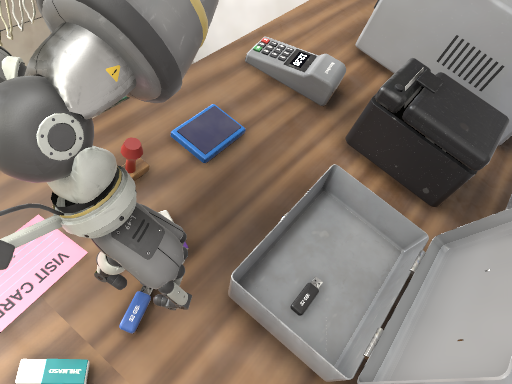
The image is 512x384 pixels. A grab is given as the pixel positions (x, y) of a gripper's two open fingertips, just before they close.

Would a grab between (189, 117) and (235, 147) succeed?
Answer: Yes

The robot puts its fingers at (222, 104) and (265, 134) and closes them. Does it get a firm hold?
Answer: No

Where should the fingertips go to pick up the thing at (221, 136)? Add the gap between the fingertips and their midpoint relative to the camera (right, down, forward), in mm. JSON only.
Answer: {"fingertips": [[187, 116], [231, 151]], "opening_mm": 90, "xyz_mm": [-71, -88, 651]}

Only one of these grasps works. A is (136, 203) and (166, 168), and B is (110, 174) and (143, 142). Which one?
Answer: B

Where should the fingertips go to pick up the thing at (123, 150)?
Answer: [[111, 158], [150, 162]]

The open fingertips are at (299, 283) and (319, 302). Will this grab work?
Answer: Yes

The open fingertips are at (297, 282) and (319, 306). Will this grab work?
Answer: Yes

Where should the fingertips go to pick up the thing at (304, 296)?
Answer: [[294, 284], [320, 306]]

